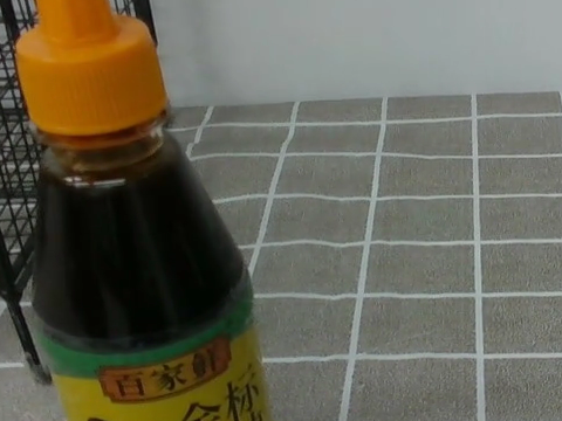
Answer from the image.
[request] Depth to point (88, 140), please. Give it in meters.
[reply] The depth is 0.260 meters.
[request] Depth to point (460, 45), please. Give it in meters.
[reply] The depth is 0.586 meters.
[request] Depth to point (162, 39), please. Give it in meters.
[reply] The depth is 0.610 meters.
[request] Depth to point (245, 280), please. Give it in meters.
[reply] The depth is 0.301 meters.
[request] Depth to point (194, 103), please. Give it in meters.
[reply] The depth is 0.626 meters.
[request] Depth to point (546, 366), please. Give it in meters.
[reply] The depth is 0.384 meters.
